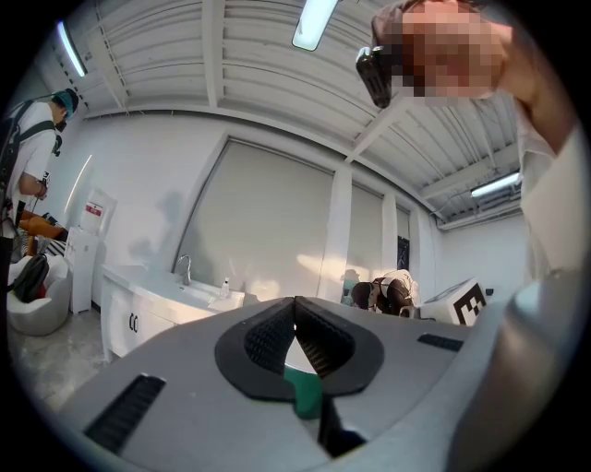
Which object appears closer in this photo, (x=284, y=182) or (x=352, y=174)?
(x=284, y=182)

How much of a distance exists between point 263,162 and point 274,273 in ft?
4.272

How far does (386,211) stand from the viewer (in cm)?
198.2

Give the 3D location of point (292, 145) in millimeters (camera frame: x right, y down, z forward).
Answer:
(-26, -1103, 1558)

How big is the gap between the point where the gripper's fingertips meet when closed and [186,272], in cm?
119.8

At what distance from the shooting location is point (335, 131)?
60.02 inches

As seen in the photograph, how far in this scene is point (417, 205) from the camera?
2.197m

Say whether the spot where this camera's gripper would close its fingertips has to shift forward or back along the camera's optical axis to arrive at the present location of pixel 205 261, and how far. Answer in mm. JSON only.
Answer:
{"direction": "forward", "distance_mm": 1059}

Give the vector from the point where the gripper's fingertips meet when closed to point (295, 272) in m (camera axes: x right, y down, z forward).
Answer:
(-0.002, 0.352, 1.308)

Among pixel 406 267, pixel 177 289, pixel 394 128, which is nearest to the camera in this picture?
pixel 177 289

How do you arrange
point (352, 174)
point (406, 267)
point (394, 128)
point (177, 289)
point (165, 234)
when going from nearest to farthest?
point (177, 289) < point (165, 234) < point (394, 128) < point (352, 174) < point (406, 267)

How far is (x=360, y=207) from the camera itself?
189.6 centimetres

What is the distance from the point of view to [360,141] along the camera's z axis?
1.441 m

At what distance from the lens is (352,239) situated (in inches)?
68.03

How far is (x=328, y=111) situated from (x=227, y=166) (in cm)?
134.0

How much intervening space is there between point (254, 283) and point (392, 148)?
243.7 cm

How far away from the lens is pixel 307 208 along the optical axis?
1626 millimetres

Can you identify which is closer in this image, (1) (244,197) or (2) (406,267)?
(1) (244,197)

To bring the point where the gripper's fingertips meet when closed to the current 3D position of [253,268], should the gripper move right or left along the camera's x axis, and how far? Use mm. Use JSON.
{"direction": "left", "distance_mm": 405}

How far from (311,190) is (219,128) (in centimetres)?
138.5

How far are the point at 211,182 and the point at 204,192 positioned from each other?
13.2 cm

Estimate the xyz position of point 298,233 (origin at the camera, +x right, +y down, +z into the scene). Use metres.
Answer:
(0.047, 0.000, 1.521)

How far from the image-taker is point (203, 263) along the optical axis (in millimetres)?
1160

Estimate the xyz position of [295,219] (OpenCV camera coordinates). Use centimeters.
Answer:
(1.7, -15.5, 154.6)

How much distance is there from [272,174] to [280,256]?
966 mm

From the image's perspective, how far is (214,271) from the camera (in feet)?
3.865
